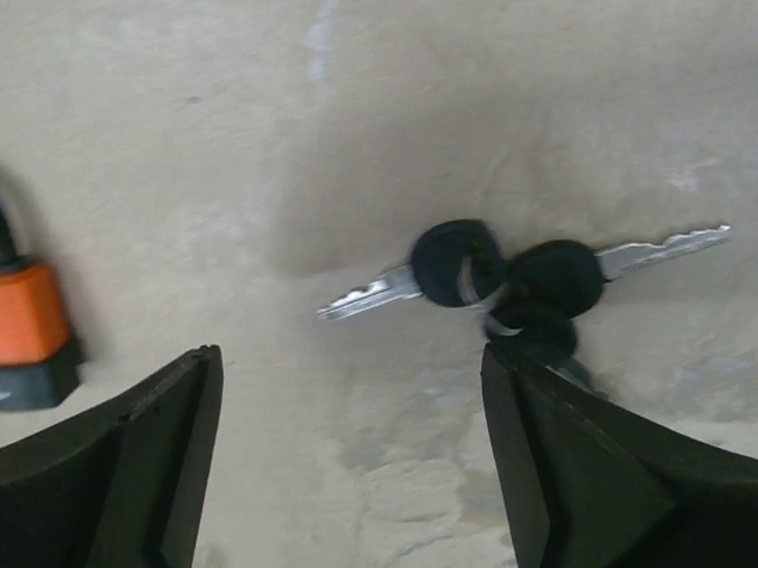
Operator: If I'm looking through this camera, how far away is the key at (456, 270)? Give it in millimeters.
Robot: ~155 mm.
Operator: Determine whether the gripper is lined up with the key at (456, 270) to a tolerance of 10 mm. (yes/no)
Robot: No.
